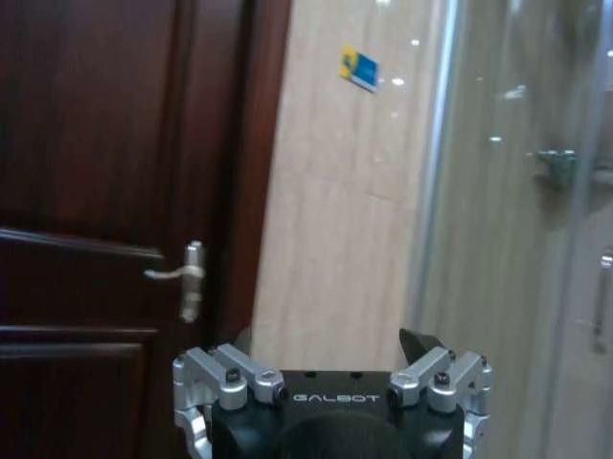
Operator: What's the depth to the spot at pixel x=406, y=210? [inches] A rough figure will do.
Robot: 37
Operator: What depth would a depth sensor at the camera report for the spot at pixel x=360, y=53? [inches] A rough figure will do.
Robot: 33
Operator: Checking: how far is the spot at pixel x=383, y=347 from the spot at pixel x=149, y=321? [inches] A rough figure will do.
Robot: 25
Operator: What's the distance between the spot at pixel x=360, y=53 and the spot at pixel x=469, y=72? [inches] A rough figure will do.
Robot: 13
